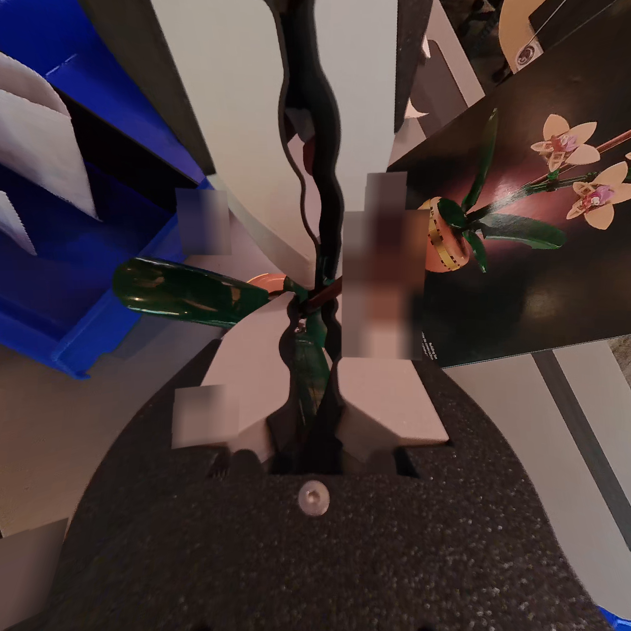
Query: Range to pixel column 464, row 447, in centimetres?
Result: Approx. 6.2 centimetres
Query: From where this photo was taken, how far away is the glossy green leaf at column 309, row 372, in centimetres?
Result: Approx. 12.7 centimetres
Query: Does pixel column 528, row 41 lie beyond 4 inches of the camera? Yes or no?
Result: Yes
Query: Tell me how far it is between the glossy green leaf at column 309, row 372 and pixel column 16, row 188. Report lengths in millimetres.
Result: Approx. 286 millimetres
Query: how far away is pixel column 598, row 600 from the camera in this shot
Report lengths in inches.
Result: Approx. 13.4 inches
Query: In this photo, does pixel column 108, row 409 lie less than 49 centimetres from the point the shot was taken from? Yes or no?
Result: Yes
